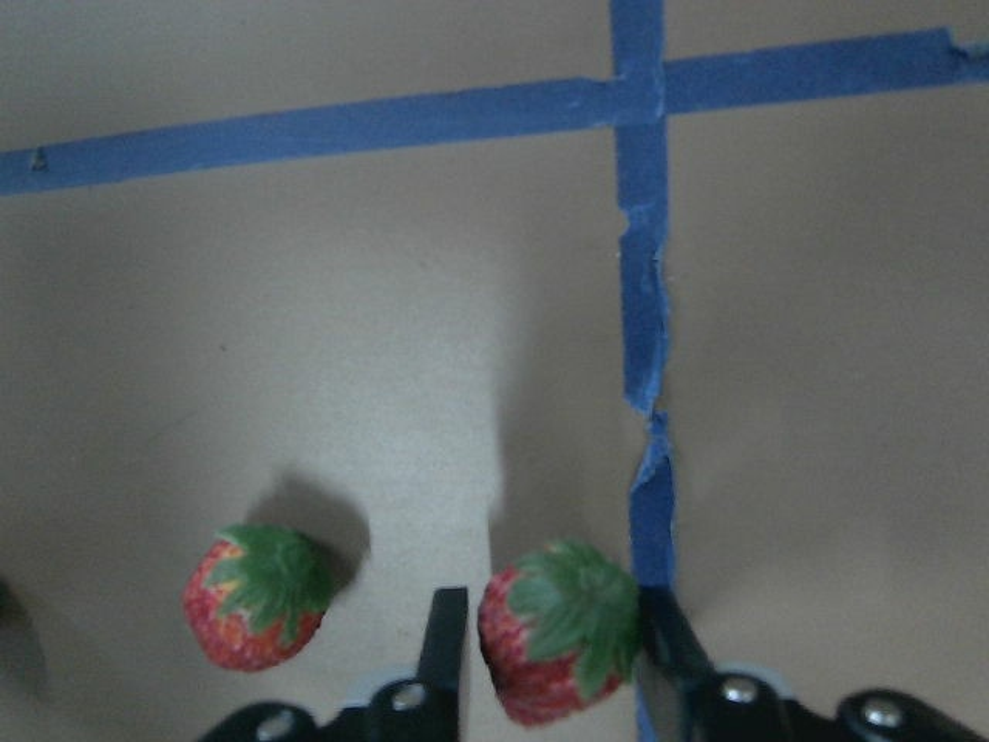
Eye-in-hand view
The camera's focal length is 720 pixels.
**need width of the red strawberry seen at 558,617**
Looks like 3.2 centimetres.

